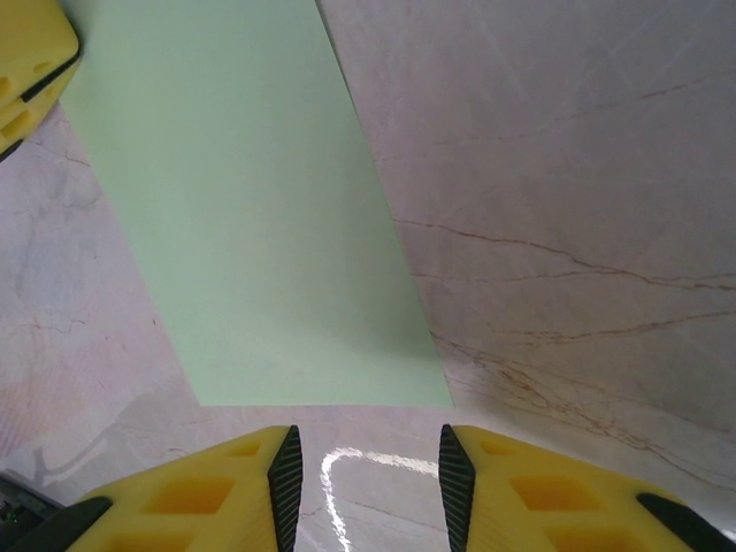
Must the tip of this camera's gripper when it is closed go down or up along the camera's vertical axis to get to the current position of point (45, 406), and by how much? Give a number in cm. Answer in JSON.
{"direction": "down", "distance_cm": 4.2}

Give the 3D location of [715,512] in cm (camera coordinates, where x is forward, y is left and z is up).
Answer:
(8.1, -6.4, -4.3)

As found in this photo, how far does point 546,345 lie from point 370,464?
66 millimetres

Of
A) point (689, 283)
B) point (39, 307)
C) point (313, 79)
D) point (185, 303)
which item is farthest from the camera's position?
point (39, 307)

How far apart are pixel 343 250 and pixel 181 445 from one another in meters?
0.14

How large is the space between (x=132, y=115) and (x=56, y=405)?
0.682ft

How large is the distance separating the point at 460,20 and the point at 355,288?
0.06 metres

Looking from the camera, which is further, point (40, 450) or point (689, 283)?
point (40, 450)

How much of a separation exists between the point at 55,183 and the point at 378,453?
5.77 inches

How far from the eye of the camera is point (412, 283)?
0.10 m

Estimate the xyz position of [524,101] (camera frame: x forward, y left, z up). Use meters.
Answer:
(0.072, -0.026, 0.028)

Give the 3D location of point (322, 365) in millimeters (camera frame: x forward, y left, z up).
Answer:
(122, 11, -24)

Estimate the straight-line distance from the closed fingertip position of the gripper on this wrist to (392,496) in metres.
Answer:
0.04

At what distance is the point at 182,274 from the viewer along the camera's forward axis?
14.1 centimetres

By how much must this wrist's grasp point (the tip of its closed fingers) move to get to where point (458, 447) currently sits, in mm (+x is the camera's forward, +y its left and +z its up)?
(-15, -15, 6)

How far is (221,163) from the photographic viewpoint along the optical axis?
114 mm

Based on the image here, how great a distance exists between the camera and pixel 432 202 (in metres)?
0.09

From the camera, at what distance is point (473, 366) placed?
0.318 ft

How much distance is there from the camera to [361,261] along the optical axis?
102 millimetres

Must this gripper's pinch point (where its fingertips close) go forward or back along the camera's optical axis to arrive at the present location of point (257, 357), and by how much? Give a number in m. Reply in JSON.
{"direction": "forward", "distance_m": 0.044}

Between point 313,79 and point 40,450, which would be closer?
point 313,79

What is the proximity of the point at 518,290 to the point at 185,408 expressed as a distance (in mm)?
141

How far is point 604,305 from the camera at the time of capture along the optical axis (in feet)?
0.26

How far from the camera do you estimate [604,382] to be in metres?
0.08

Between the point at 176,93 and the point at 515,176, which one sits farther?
the point at 176,93

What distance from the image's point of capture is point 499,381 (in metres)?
0.10

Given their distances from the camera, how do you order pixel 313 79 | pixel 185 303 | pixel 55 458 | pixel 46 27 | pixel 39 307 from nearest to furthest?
pixel 313 79 < pixel 46 27 < pixel 185 303 < pixel 39 307 < pixel 55 458
